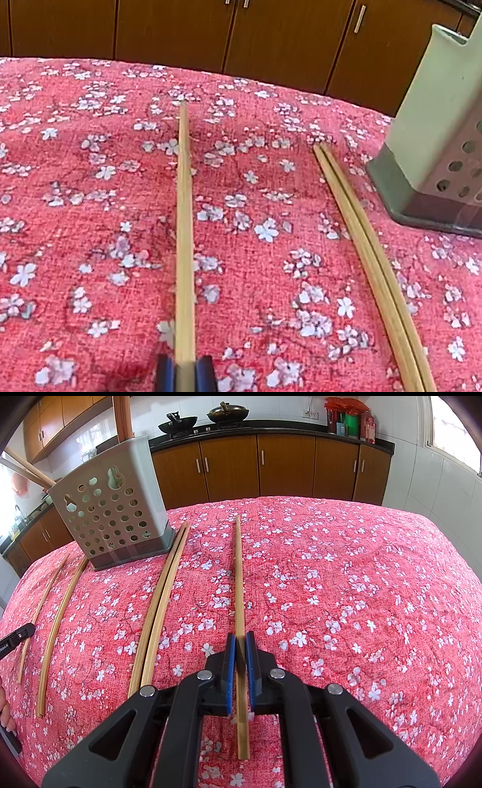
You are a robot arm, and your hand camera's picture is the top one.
**Question:** Work out how far the spot at pixel (173,146) is from the camera's viewpoint. Answer in centimetres. Answer in JSON.
**Answer:** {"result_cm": 21.5}

**Question:** How far does the spot at pixel (203,133) lie from the point of view of this shot, in centimetres? Answer in JSON.
**Answer:** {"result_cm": 23.2}

**Question:** Of the bamboo chopstick at pixel (184,238) and the spot at pixel (444,129), which one is farther from the camera? Answer in JSON.
**Answer:** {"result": "spot at pixel (444,129)"}

**Question:** Compared with the spot at pixel (282,262), is the spot at pixel (230,371) closer to the camera? Answer in JSON.
**Answer:** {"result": true}

**Question:** I'd like the distance from the camera to the spot at pixel (184,262). Answer in centimetres. Answer in JSON.
**Answer:** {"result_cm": 14.6}

